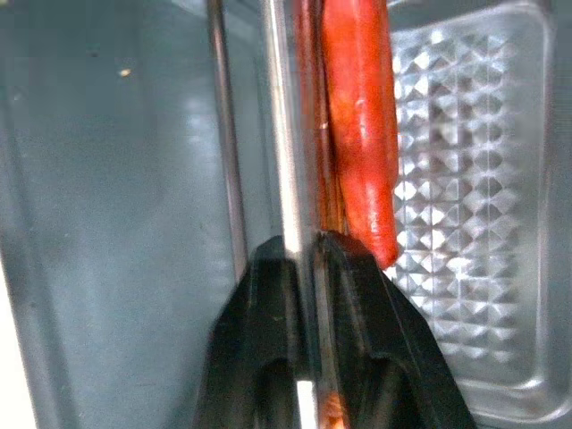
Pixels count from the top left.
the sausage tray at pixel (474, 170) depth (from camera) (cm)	21
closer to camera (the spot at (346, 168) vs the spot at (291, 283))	spot at (291, 283)
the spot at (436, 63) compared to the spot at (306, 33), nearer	spot at (306, 33)
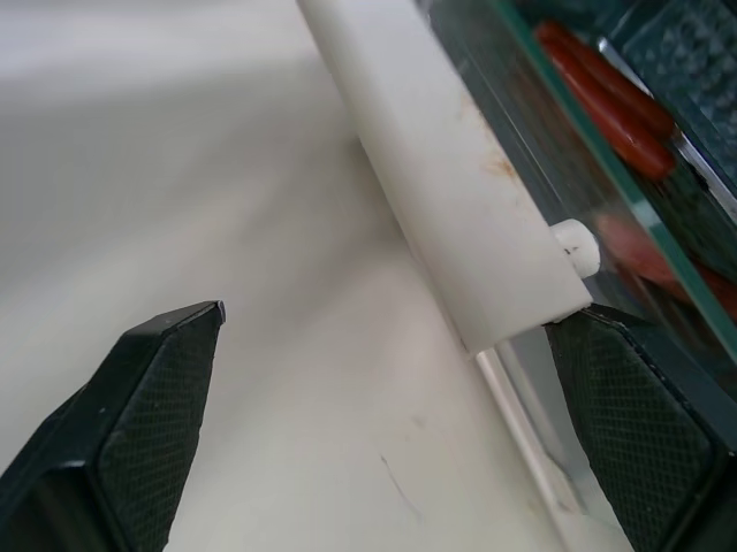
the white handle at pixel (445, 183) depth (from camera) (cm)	9
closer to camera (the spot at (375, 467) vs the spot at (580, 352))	spot at (580, 352)
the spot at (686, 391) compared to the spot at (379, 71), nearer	spot at (686, 391)
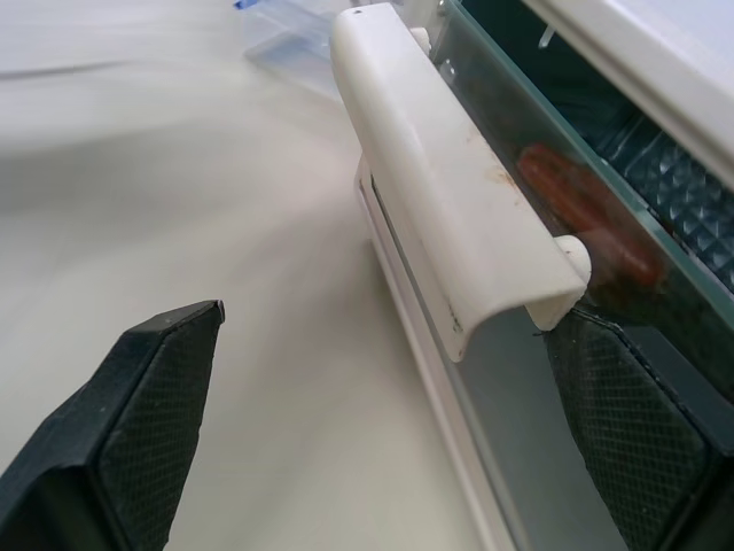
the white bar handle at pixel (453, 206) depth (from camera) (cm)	8
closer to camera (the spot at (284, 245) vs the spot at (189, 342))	spot at (189, 342)
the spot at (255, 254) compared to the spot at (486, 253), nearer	spot at (486, 253)
